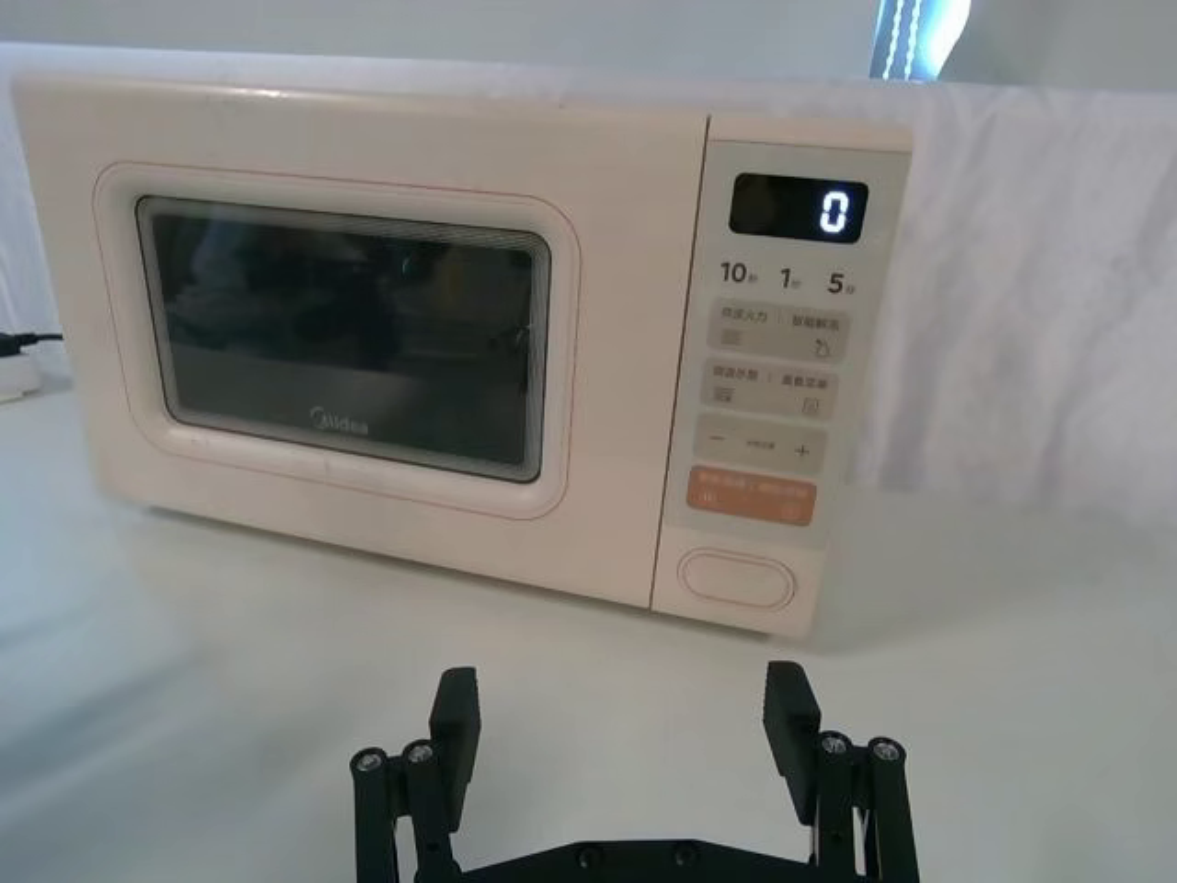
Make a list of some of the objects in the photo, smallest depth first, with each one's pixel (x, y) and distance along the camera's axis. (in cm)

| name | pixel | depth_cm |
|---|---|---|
| cream microwave oven | [605, 352] | 33.1 |
| white cloth | [1027, 352] | 57.7 |

